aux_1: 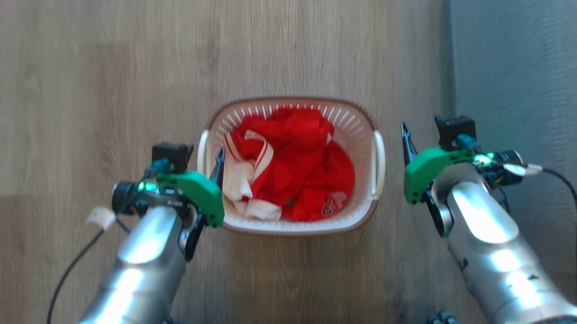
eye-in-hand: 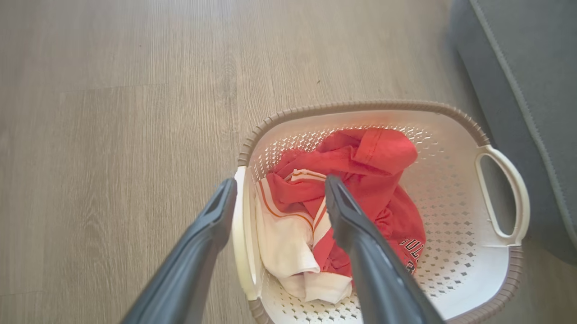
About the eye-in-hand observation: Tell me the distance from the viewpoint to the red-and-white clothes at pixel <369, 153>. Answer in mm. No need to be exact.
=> 251 mm
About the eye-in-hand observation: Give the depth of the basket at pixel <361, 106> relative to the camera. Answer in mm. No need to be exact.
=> 250 mm
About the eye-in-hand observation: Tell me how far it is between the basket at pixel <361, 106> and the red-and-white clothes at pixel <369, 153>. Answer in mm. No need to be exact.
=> 54 mm
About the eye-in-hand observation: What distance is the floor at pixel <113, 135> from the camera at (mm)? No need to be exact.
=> 358 mm
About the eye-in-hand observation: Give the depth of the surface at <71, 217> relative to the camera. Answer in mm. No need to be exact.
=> 317 mm
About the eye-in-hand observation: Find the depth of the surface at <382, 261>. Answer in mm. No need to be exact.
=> 62 mm
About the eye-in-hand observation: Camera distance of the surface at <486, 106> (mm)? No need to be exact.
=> 397 mm
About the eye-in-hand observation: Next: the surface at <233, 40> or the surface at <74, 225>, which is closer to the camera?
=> the surface at <74, 225>
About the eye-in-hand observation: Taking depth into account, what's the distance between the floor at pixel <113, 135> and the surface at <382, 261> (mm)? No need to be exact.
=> 436 mm
